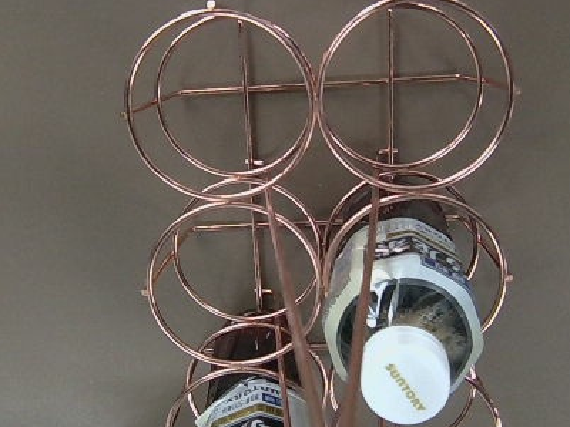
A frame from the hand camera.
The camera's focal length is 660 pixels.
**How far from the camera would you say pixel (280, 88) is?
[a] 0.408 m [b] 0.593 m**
[a] 0.408 m

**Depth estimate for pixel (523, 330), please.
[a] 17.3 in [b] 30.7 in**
[a] 17.3 in

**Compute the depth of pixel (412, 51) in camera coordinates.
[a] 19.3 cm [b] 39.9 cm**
[b] 39.9 cm

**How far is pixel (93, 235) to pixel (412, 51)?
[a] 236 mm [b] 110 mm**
[a] 236 mm

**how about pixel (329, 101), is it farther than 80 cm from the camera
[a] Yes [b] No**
[b] No

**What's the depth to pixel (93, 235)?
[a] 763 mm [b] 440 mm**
[b] 440 mm

